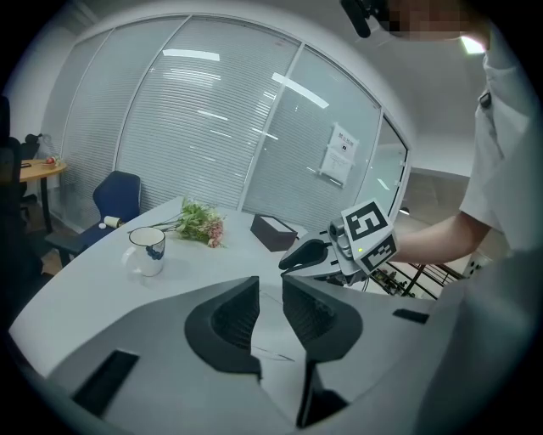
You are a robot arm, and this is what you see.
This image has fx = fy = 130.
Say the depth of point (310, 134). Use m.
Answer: 0.910
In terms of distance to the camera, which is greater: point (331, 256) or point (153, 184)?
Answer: point (153, 184)
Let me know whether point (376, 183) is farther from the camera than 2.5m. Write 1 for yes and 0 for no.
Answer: 0
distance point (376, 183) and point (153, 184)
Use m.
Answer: 2.305
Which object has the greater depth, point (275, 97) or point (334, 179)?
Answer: point (334, 179)
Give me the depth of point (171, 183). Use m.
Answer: 0.757
